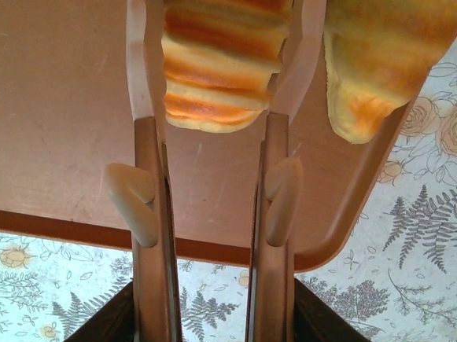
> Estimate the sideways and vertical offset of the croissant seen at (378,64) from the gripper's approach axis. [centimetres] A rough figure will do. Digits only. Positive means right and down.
8, -6
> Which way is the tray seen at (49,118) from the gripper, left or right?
left
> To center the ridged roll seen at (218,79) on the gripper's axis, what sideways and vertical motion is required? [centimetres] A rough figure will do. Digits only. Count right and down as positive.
0, -5
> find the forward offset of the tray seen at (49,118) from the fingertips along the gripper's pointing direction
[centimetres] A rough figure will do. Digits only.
11
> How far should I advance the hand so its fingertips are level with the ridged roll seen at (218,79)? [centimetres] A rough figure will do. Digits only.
8
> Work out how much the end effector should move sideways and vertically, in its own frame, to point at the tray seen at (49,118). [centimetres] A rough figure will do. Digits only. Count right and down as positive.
-10, -3
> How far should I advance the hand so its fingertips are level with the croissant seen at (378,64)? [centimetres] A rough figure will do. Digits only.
9
